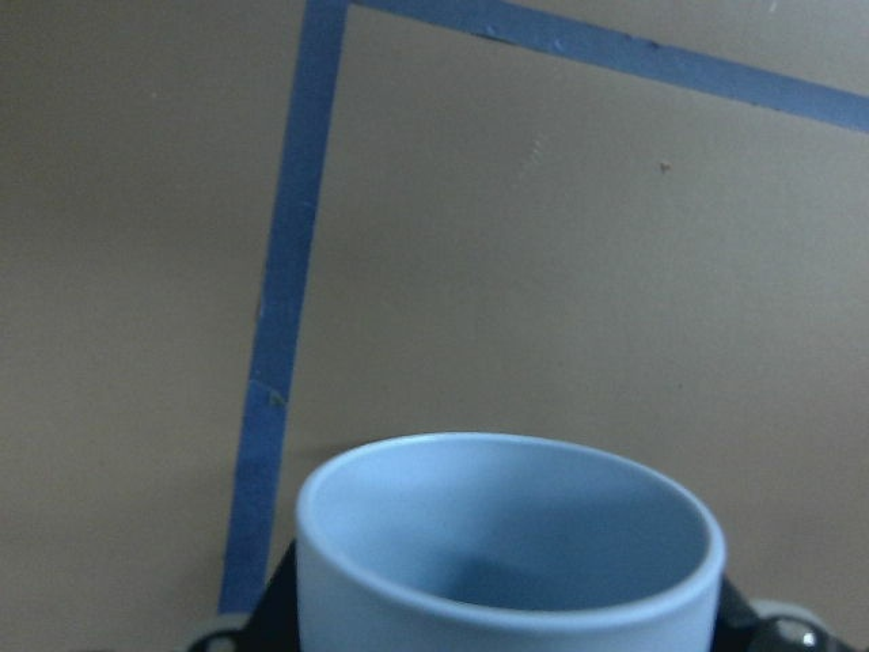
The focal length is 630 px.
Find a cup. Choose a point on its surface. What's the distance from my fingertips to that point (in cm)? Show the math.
Where the fingertips would meet: at (484, 555), depth ≈ 16.0 cm
Cup: at (444, 542), depth ≈ 14.5 cm
Ahead = object depth - fingertip depth = 14.5 - 16.0 = -1.5 cm
Right of the fingertips ≈ -1.0 cm
Down from the fingertips ≈ -0.8 cm
Straight-line distance = sqrt(ahead^2 + right^2 + down^2) = sqrt((-1.5)^2 + (-1.0)^2 + (-0.8)^2) = 2.0 cm
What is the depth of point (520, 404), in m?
0.162
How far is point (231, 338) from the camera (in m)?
0.147
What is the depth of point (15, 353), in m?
0.138
